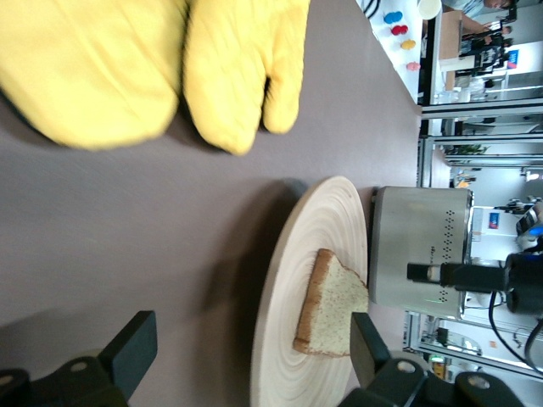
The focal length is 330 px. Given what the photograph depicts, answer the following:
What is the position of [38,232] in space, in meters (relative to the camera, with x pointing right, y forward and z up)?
(-0.102, 0.141, -0.011)

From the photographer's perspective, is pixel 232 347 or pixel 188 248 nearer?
pixel 188 248

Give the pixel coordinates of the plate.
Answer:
(292, 279)

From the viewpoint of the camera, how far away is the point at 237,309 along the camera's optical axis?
0.905 ft

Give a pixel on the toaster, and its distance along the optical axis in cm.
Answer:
(420, 250), 60.5 cm

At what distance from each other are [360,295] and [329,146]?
20.2 centimetres

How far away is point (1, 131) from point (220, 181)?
13.6 cm

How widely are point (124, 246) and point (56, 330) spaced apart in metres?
0.05

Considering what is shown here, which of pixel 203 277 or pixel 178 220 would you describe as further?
pixel 203 277

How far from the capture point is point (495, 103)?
1062 mm

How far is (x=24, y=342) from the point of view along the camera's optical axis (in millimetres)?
139

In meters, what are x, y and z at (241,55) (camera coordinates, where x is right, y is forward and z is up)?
(-0.021, 0.213, 0.099)

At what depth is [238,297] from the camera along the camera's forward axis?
277mm

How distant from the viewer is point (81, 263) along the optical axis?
158mm

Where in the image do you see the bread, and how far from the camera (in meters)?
(335, 304), 0.382 meters

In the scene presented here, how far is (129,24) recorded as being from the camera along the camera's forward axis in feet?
0.51

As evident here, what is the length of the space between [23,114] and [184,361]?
17.5cm

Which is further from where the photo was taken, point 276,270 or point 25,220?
point 276,270

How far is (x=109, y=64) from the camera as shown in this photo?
0.14 meters

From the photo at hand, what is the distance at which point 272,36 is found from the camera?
0.874 ft
